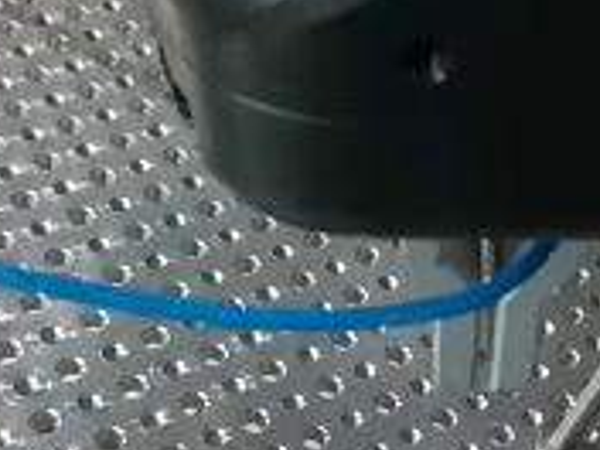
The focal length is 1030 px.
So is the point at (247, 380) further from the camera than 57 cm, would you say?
no
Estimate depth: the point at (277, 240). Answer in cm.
about 38.3 cm
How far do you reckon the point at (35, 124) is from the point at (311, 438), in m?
about 0.162 m
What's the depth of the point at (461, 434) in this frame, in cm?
about 34.0 cm
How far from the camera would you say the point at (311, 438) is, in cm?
about 34.0 cm
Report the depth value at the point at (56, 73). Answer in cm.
about 42.3 cm
